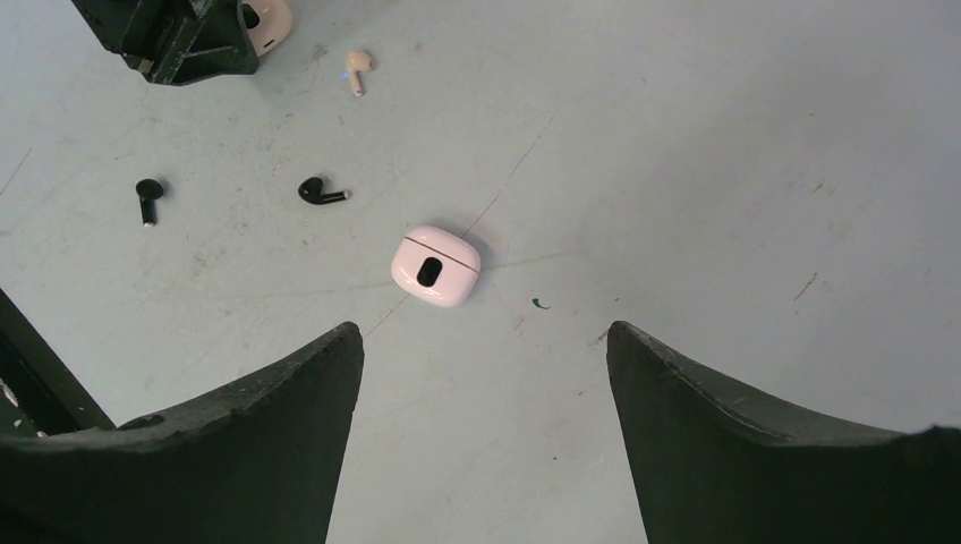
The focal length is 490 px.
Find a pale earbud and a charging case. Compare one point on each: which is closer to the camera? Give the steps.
Pale earbud: pixel (358, 59), depth: about 33.9 cm
Charging case: pixel (435, 269), depth: about 30.1 cm
Comparison: 30.1 < 33.9
Closer to the camera: charging case
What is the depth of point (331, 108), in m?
0.343
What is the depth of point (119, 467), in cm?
5.2
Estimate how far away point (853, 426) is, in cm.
7.4
